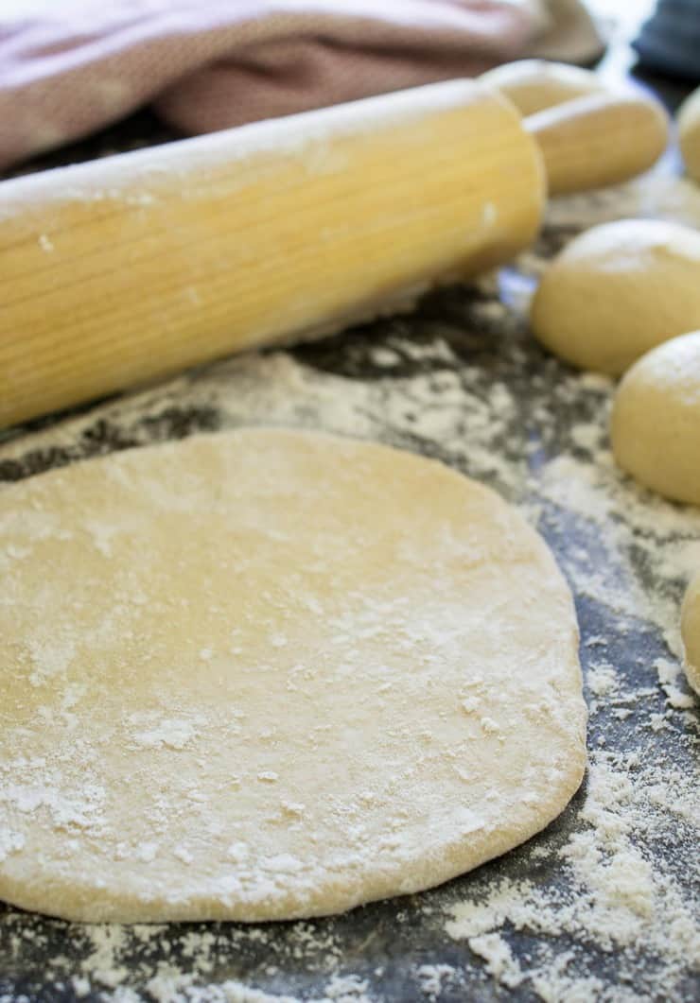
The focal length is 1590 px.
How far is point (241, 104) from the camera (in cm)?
76.1
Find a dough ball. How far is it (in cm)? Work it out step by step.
Pixel: (541, 83)
Opposite edges: (479, 78), (603, 85)
Size in pixels = √((603 − 479)² + (85 − 78)²) = 124 px
Real size ≈ 6.0 cm
Depth = focal length × real size / size in pixels = 1590 × 6.0 / 124 = 76.9 cm
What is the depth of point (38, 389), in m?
0.605
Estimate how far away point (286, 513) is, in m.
0.591
